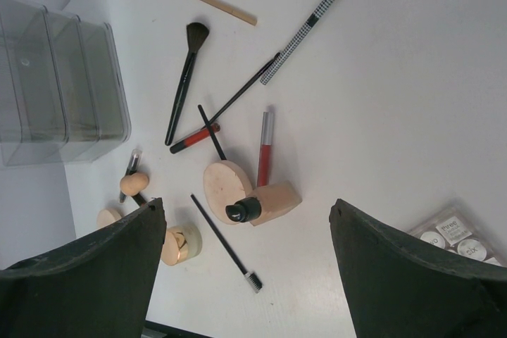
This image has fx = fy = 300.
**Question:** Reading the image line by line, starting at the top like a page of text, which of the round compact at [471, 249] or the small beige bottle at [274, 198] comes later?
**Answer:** The round compact.

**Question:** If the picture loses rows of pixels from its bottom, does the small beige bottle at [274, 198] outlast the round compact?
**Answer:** Yes.

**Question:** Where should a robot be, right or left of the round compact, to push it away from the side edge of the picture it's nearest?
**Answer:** Right.

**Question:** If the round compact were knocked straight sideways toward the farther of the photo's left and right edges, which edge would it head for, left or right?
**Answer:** Left.

